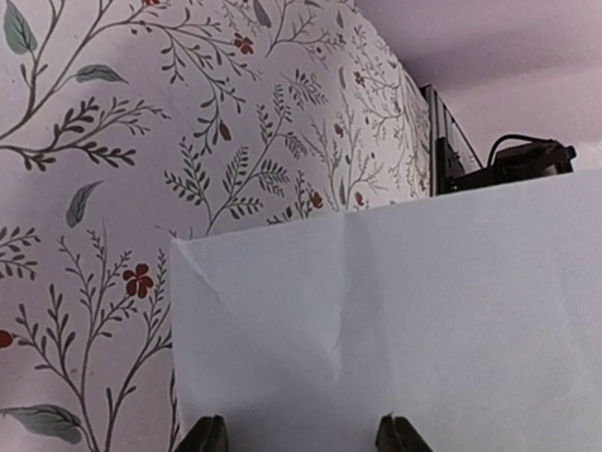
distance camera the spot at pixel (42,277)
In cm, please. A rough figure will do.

Approximately 13 cm.

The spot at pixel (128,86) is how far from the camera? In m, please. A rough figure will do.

The spot at pixel (128,86) sits about 0.19 m away.

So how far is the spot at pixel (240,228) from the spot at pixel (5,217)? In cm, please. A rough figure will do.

12 cm or so.

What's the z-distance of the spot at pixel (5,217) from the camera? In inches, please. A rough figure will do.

Roughly 5 in from the viewpoint.

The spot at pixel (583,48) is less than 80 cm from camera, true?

Yes

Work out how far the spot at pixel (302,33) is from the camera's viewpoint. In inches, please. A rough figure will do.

The spot at pixel (302,33) sits about 13 in away.

